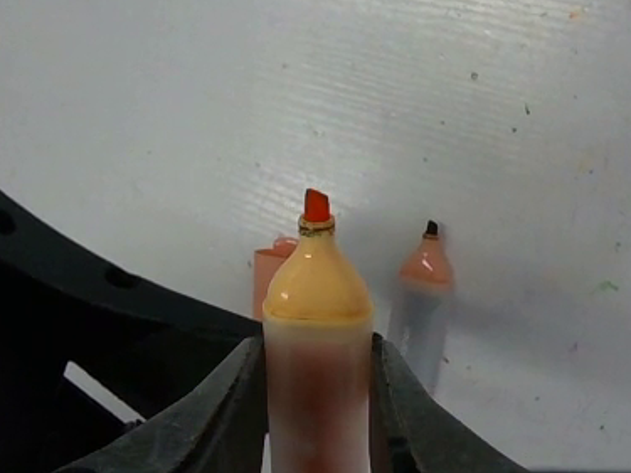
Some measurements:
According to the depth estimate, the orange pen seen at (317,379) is 14 centimeters from the camera.
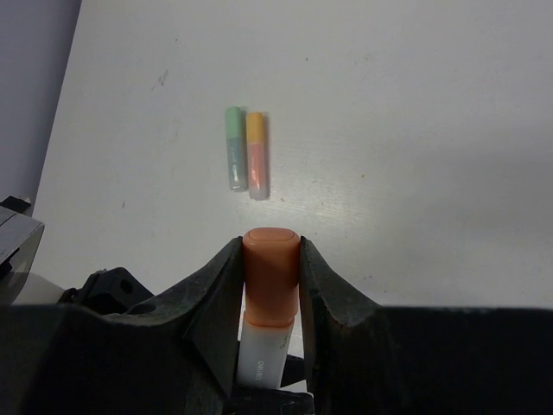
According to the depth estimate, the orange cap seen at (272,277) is 14 centimeters from the camera.
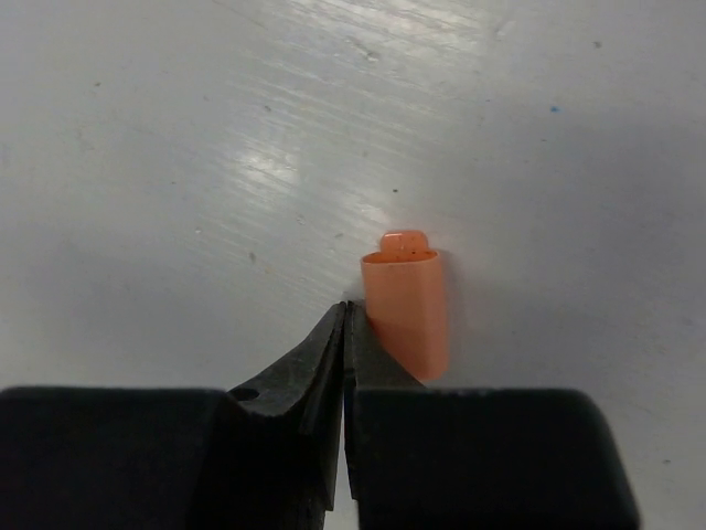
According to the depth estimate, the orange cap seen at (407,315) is 13 centimeters from the camera.
